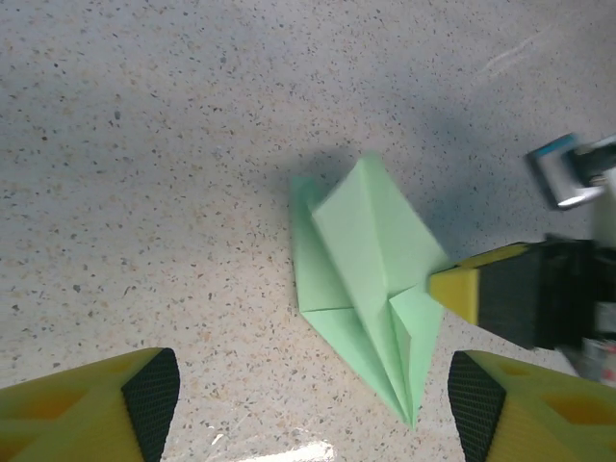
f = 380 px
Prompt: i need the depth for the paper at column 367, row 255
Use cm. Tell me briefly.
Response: I'd estimate 24.8 cm.

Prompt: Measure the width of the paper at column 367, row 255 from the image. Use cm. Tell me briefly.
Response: Looks like 10.5 cm.

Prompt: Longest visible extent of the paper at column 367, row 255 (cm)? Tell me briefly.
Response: That's around 17.0 cm.

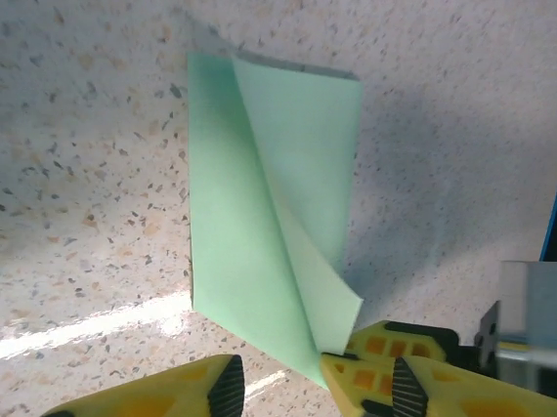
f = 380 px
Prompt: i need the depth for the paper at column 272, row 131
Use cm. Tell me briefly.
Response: I'd estimate 16.4 cm.

